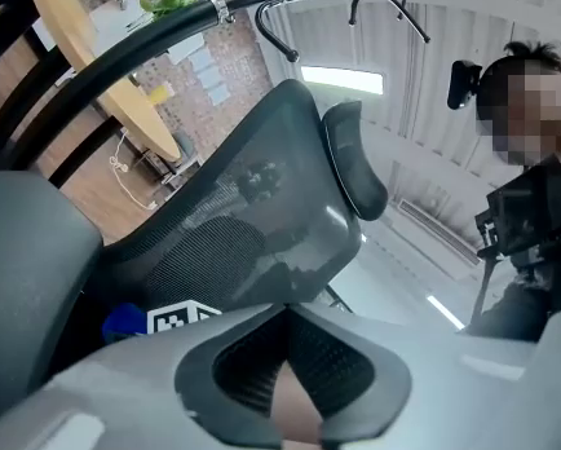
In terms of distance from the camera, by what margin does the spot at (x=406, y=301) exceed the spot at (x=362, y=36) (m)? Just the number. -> 2.01
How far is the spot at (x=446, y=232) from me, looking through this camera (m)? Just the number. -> 2.10
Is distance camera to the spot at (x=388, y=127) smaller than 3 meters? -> yes
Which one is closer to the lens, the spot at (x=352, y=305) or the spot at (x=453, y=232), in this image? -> spot at (x=453, y=232)
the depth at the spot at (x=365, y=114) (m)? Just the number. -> 2.27
